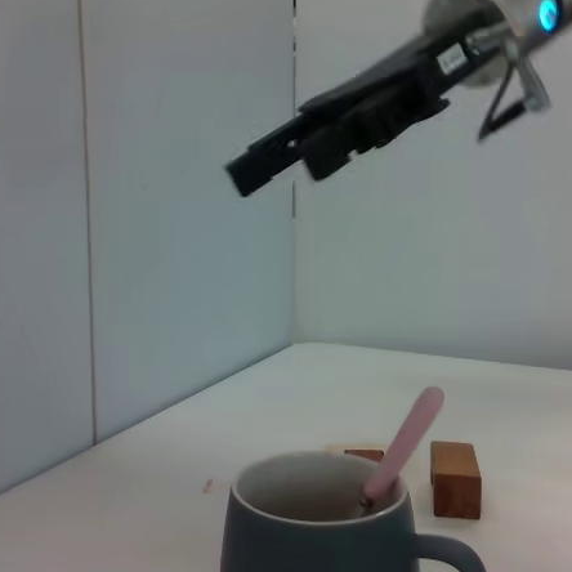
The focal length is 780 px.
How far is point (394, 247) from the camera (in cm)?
102.0
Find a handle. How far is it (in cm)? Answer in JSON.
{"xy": [405, 445], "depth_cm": 37.6}
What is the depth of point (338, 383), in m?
0.87
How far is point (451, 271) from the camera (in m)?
0.99
